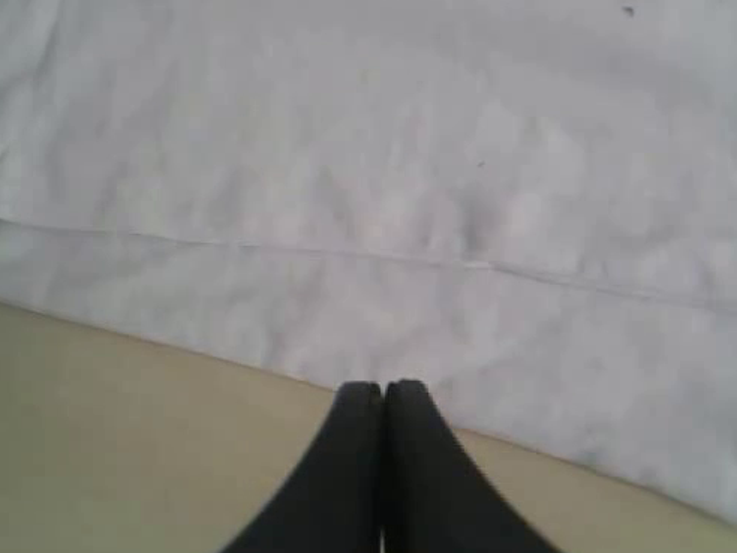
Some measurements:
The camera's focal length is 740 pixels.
[request] Estimate how far from the lens pixel (x=303, y=409) is.
[reply] approximately 231 millimeters
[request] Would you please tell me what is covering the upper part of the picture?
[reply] It is a piece of white or pale grey fabric with a seam running across it.
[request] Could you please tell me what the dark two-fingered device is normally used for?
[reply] It is normally used for gripping and picking up objects.
[request] Depth to pixel (x=340, y=83), please.
[reply] approximately 233 millimeters
[request] Does pixel (x=216, y=30) lie beyond 100 millimeters of the camera? Write 1 for yes and 0 for no.
[reply] 1
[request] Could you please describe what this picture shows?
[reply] The picture shows a pale, slightly wrinkled cloth with a stitched edge lying on a tan surface, with dark gripper fingers reaching in from the bottom.
[request] please estimate depth for the hem at (x=366, y=318)
[reply] approximately 230 millimeters
